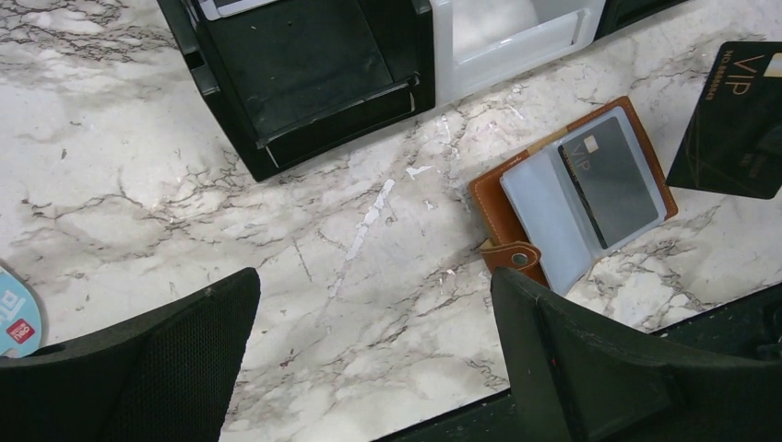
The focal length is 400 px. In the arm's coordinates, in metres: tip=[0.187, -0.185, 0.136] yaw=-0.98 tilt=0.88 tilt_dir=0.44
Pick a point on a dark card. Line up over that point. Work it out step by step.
Dark card: at (728, 156)
Spot straight below the gripper: (349, 252)
Offset right in the picture ≈ 0.200 m
Offset up in the picture ≈ 0.056 m
Picture right, in the arm's axes = (cos(yaw), sin(yaw)) = (cos(-0.98), sin(-0.98)) = (0.557, -0.830)
Picture up, in the arm's axes = (-sin(yaw), cos(yaw)) = (0.830, 0.557)
Move = offset right · picture right + offset up · picture up = 0.200 · (0.557, -0.830) + 0.056 · (0.830, 0.557) = (0.158, -0.135) m
New position = tip + move = (0.187, -0.185) + (0.158, -0.135) = (0.345, -0.320) m
Length of the move = √(0.158² + (-0.135)²) = 0.208 m
Lined up before the move (within 0.02 m)? 0.208 ≥ 0.02, so no
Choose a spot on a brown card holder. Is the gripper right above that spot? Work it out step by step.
Brown card holder: at (509, 250)
Spot straight below the gripper: (349, 252)
Offset right in the picture ≈ 0.091 m
Offset up in the picture ≈ 0.003 m
Picture right, in the arm's axes = (cos(yaw), sin(yaw)) = (cos(-0.98), sin(-0.98)) = (0.557, -0.830)
Picture up, in the arm's axes = (-sin(yaw), cos(yaw)) = (0.830, 0.557)
Move = offset right · picture right + offset up · picture up = 0.091 · (0.557, -0.830) + 0.003 · (0.830, 0.557) = (0.053, -0.074) m
New position = tip + move = (0.187, -0.185) + (0.053, -0.074) = (0.240, -0.259) m
Length of the move = √(0.053² + (-0.074)²) = 0.091 m
Lined up (within 0.02 m)? 0.091 ≥ 0.02, so no
